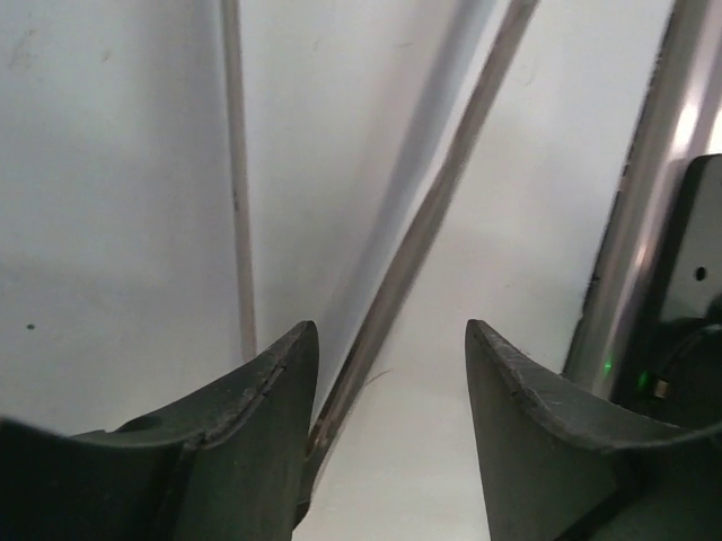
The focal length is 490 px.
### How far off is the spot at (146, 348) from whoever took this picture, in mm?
About 160mm

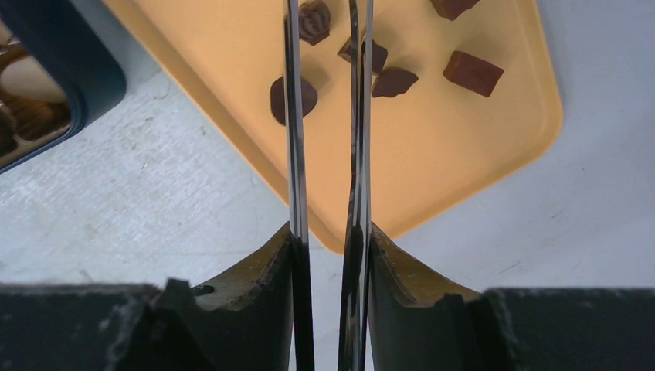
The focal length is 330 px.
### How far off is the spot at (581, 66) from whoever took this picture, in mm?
About 252mm

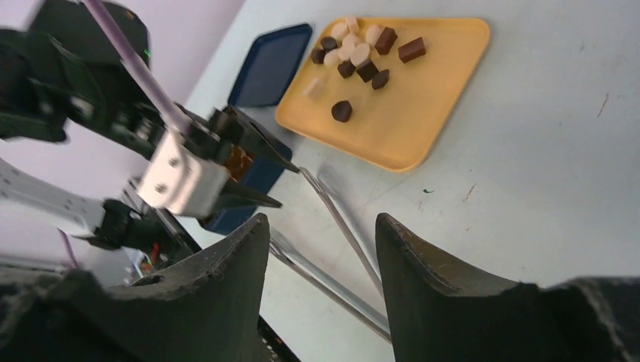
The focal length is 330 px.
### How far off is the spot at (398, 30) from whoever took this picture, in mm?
About 491mm

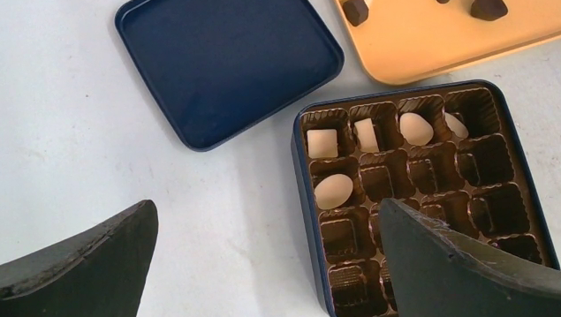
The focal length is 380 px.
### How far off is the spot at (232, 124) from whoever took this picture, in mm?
About 376mm

